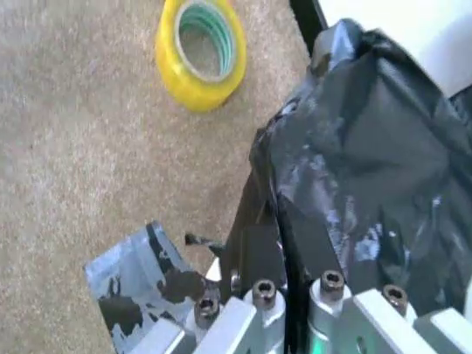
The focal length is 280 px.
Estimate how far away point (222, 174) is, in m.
0.430
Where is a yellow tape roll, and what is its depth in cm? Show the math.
Position in the image: (200, 92)
Endpoints: (156, 55), (246, 55)
Span in pixels = 246 − 156 = 90 px
Physical span ≈ 12.8 cm
Distance from the camera = focal length × physical span / span in pixels = 280 × 12.8 / 90 = 39.8 cm
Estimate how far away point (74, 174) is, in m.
0.334
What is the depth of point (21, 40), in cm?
31.2
